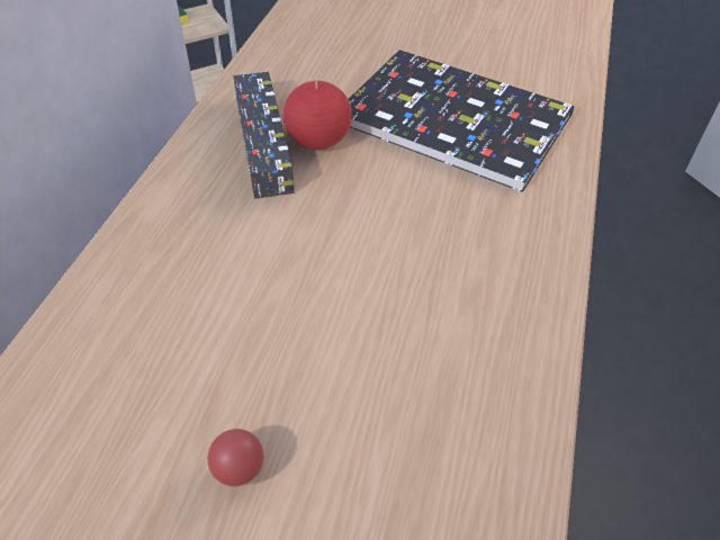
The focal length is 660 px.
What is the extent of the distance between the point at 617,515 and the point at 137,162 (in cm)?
124.2

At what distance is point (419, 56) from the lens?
90.2cm

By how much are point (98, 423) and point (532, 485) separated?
0.356 metres

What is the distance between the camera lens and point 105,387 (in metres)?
0.573

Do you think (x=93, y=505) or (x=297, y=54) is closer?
(x=93, y=505)

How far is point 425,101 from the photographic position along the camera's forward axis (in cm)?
83.3

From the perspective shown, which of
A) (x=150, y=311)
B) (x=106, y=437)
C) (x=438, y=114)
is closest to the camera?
(x=106, y=437)

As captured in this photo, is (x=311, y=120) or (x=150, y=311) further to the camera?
(x=311, y=120)

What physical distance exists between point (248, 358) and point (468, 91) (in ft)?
1.525

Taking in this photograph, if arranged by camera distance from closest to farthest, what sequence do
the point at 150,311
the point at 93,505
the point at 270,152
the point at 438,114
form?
the point at 93,505, the point at 150,311, the point at 270,152, the point at 438,114

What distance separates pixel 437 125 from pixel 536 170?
13.0cm

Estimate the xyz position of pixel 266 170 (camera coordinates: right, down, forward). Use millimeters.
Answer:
(-100, -106, 707)

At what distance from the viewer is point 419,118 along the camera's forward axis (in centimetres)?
81.0

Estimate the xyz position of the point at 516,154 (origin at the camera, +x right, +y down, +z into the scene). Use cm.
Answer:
(18.1, -13.3, 76.8)

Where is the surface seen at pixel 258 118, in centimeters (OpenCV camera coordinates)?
(-11.7, -17.4, 76.6)

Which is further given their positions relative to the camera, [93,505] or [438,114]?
[438,114]

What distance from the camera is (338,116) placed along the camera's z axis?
74.4 centimetres

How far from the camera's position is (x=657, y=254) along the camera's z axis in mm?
1916

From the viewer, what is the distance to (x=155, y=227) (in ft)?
2.298

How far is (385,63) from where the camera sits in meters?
0.890

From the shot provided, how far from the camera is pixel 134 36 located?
1.233 meters

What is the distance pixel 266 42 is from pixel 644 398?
1226 millimetres

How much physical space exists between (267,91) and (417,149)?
0.639 feet
